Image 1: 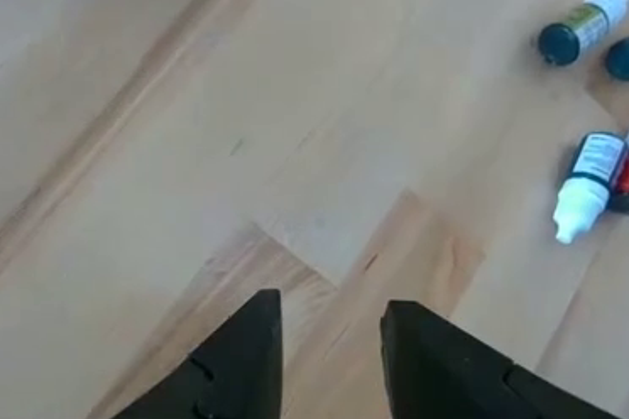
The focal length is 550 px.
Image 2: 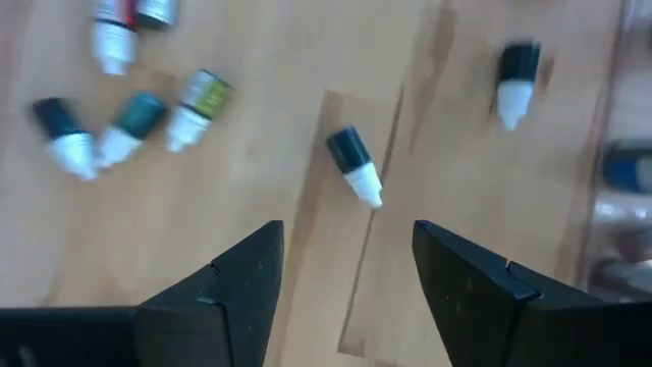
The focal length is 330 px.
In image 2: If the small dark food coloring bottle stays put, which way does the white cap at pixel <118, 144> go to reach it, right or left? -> Right.
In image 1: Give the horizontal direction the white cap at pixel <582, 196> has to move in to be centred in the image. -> Left.
